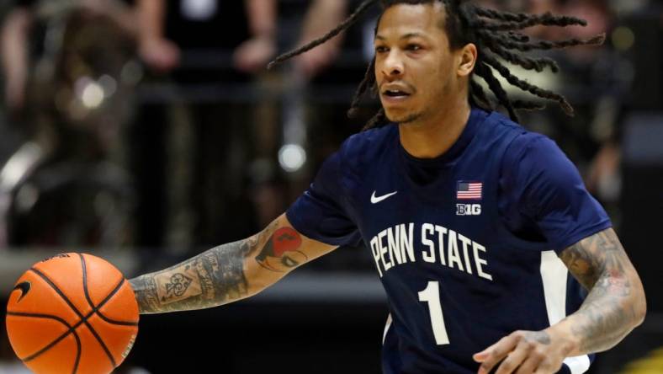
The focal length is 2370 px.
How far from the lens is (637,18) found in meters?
14.1

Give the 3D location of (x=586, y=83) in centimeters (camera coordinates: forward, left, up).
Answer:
(1619, -174, 70)

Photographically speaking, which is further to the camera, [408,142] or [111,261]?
[111,261]

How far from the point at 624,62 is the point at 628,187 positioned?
2.74m

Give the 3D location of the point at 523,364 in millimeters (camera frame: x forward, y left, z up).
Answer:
(6555, -532, -490)

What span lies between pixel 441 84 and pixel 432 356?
98 cm

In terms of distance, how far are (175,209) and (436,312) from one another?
8.43 meters

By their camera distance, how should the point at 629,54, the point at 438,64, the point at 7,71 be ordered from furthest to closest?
the point at 7,71 → the point at 629,54 → the point at 438,64

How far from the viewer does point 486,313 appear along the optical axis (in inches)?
323

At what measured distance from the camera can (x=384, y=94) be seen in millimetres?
8242

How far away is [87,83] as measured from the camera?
55.7 feet

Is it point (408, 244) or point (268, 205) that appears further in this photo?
point (268, 205)

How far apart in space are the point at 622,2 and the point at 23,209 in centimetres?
486

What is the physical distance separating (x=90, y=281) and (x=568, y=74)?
26.6ft

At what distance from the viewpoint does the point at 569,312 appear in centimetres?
834

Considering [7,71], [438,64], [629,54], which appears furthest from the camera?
[7,71]

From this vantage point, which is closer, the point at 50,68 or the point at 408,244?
the point at 408,244

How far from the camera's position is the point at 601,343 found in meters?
7.12

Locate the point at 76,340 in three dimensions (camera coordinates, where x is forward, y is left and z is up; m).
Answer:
(8.41, 0.90, -0.55)

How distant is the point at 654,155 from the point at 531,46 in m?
4.57

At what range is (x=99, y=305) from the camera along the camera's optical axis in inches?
336

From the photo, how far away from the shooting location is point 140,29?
1681 centimetres

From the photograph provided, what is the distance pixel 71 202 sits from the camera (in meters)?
17.3
